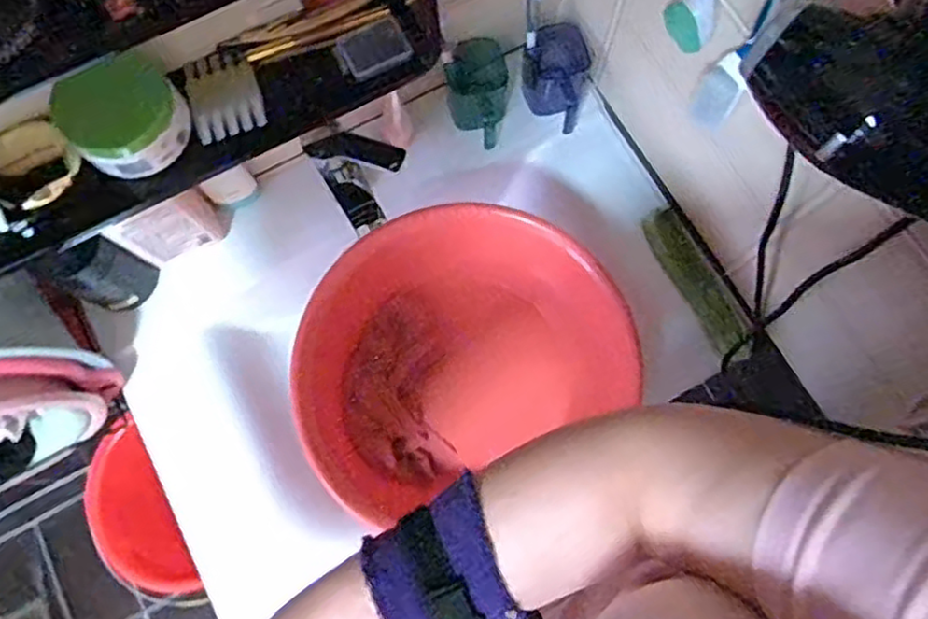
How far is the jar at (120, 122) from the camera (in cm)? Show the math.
Opposite edges: (87, 66), (162, 171)
Actual size: about 10.7 cm
Size in pixels = sqrt((162 - 87)^2 + (171 - 66)^2) = 129 px
Focal length: about 690 px
Depth = focal length * actual size / size in pixels = 690 * 10.7 / 129 = 57.2 cm
